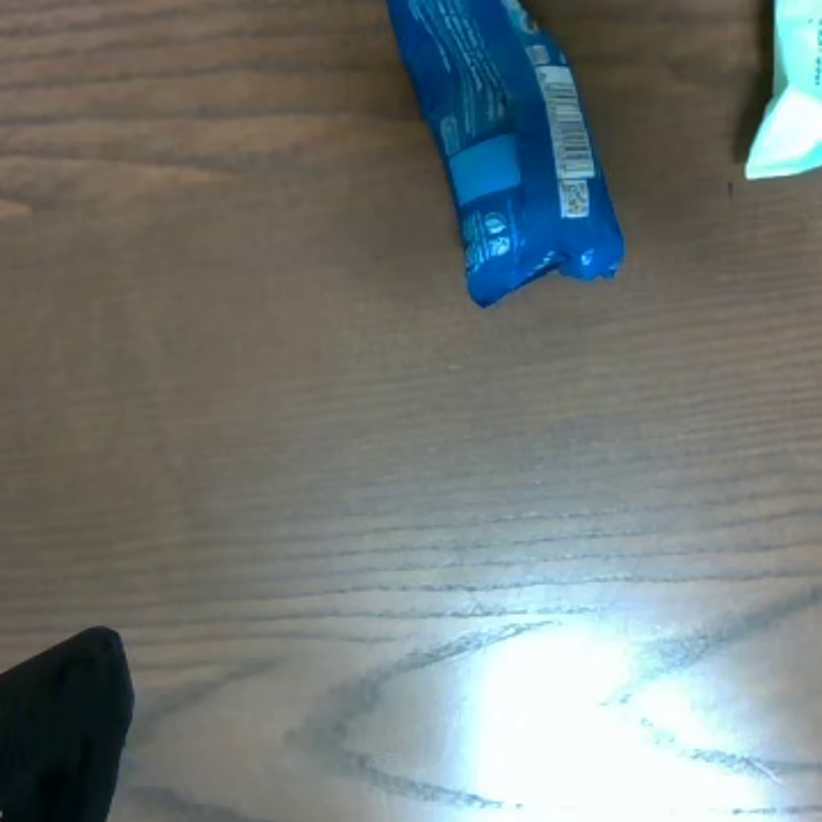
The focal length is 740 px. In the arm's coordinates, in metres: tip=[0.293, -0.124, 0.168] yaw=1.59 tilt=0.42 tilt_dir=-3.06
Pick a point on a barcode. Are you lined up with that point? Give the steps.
Barcode: pixel (558, 90)
Going straight down, the gripper lands at: (487, 488)
Gap right in the image ≈ 0.022 m
Gap up in the image ≈ 0.131 m
Image right, in the arm's axes = (cos(yaw), sin(yaw)) = (cos(1.59), sin(1.59)) = (-0.019, 1.000)
Image up, in the arm's axes = (-sin(yaw), cos(yaw)) = (-1.000, -0.019)
Move = gap right · image right + gap up · image up = 0.022 · (-0.019, 1.000) + 0.131 · (-1.000, -0.019) = (-0.131, 0.020) m
Target = tip + move = (0.293, -0.124) + (-0.131, 0.020) = (0.162, -0.104) m
Distance to move = √((-0.131)² + 0.020²) = 0.133 m
Lined up (within 0.02 m)? 0.133 ≥ 0.02, so no
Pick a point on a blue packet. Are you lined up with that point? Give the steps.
Blue packet: pixel (482, 60)
Going straight down, the gripper lands at: (487, 488)
Gap right in the image ≈ -0.002 m
Gap up in the image ≈ 0.140 m
Image right, in the arm's axes = (cos(yaw), sin(yaw)) = (cos(1.59), sin(1.59)) = (-0.019, 1.000)
Image up, in the arm's axes = (-sin(yaw), cos(yaw)) = (-1.000, -0.019)
Move = gap right · image right + gap up · image up = -0.002 · (-0.019, 1.000) + 0.140 · (-1.000, -0.019) = (-0.140, -0.005) m
Target = tip + move = (0.293, -0.124) + (-0.140, -0.005) = (0.153, -0.129) m
Distance to move = √((-0.140)² + (-0.005)²) = 0.140 m
Lined up (within 0.02 m)? 0.140 ≥ 0.02, so no
